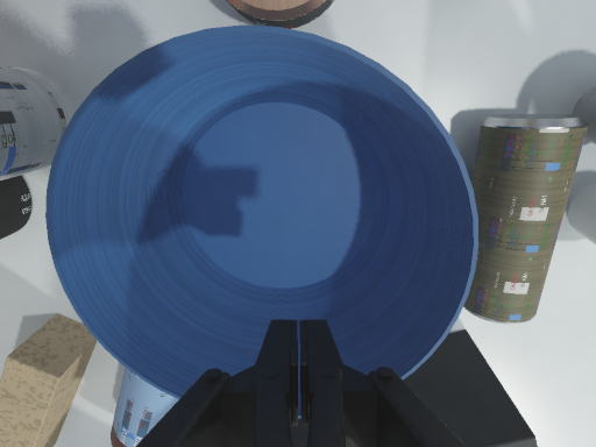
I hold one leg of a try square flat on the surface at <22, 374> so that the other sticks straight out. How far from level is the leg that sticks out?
roughly 90°
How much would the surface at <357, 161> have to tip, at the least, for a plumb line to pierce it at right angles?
roughly 0°
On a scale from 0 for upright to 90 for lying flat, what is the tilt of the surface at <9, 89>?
roughly 0°
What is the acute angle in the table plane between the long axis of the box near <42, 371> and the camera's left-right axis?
roughly 61°
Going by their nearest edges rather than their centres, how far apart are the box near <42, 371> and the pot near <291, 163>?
roughly 0.112 m
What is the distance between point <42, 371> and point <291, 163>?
roughly 0.249 m
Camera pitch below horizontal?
roughly 68°
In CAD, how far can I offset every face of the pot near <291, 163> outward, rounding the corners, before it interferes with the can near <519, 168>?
roughly 0.041 m
